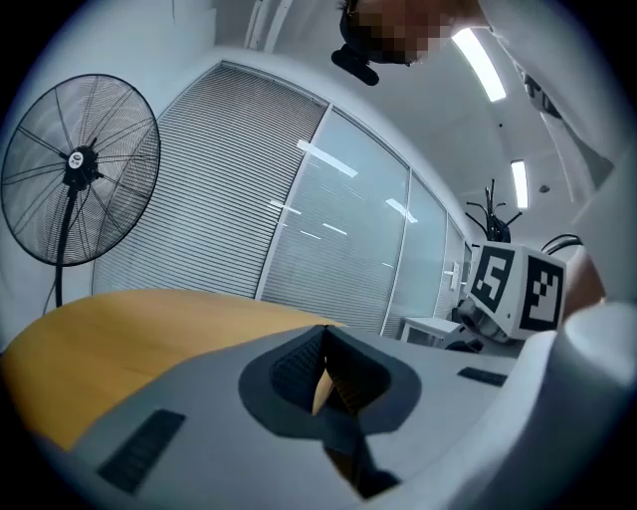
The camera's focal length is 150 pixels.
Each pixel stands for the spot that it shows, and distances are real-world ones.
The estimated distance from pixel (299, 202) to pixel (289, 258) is 0.348 meters.
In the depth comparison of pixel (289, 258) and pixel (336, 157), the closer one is pixel (289, 258).
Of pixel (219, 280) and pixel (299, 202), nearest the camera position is pixel (219, 280).
